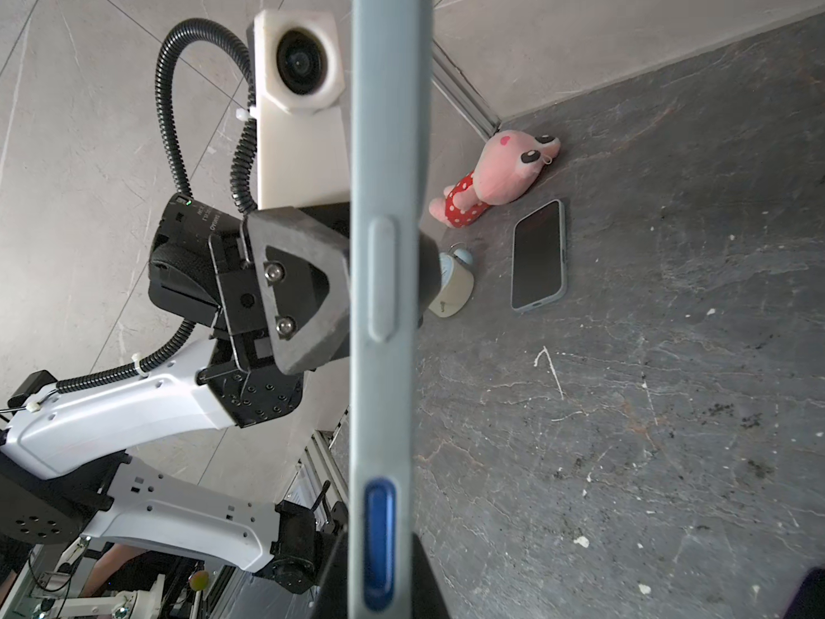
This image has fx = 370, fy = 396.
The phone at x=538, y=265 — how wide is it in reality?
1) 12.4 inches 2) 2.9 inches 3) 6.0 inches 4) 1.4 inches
2
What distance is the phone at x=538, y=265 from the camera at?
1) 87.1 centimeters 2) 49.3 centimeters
2
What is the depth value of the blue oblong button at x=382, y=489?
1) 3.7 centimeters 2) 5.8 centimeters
2
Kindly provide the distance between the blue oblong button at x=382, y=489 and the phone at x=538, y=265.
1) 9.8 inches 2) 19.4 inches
2
